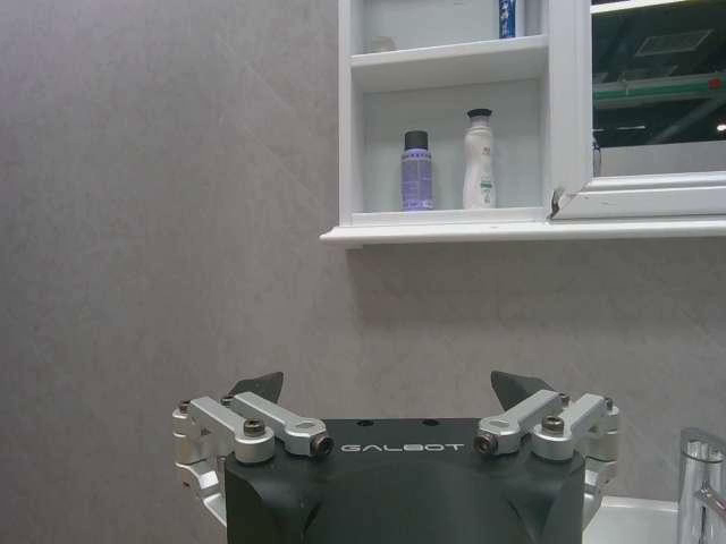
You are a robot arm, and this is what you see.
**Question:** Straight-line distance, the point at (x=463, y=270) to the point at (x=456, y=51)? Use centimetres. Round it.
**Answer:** 30 centimetres

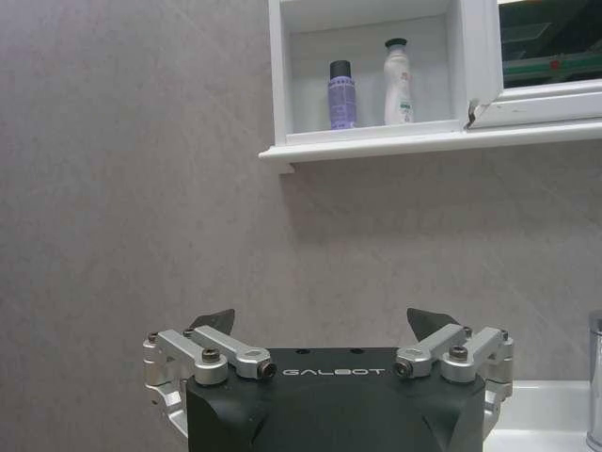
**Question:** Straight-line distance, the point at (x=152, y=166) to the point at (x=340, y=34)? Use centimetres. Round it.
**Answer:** 42 centimetres

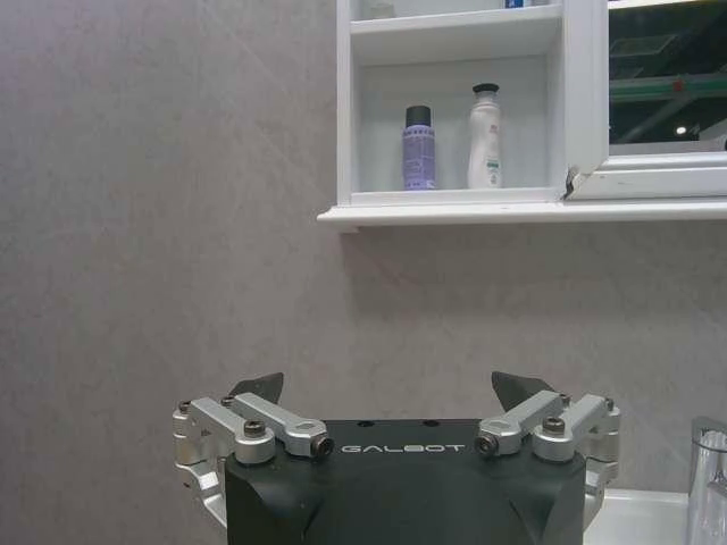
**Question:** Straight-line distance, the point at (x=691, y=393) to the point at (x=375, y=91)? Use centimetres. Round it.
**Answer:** 61 centimetres

